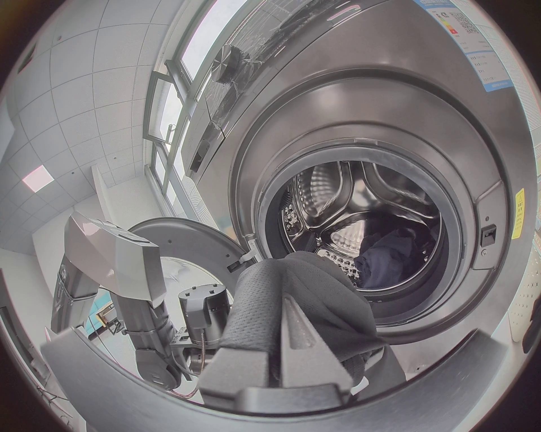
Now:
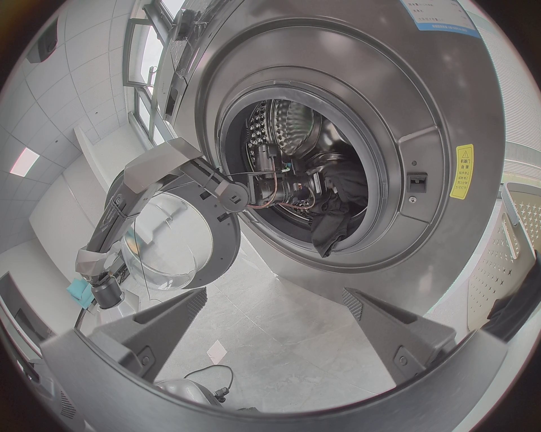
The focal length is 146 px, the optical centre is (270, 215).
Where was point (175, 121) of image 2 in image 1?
[200, 179]
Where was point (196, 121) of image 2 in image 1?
[230, 181]
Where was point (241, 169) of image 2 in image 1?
[278, 237]
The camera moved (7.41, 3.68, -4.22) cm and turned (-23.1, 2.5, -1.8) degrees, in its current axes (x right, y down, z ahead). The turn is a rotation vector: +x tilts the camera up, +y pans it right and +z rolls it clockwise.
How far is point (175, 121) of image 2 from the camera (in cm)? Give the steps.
Same point in image 1: (200, 179)
Lens distortion: too large to triangulate
Estimated depth ≈ 29.8 cm
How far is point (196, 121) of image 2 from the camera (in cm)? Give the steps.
Same point in image 1: (230, 181)
Lens distortion: too large to triangulate
Estimated depth ≈ 25.3 cm
